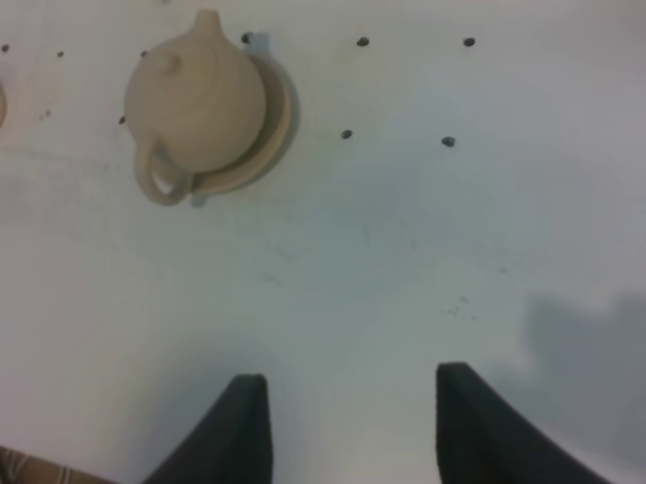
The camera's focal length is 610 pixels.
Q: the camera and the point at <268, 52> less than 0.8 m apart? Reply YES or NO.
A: YES.
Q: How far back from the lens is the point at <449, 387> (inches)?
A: Approximately 4.1 in.
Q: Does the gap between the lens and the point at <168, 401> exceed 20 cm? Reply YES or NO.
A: YES.
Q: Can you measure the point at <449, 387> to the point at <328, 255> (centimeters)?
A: Approximately 26.3 cm.
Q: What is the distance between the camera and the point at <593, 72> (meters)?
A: Approximately 0.365 m.
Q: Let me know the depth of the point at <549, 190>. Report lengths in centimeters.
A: Approximately 34.7 cm.
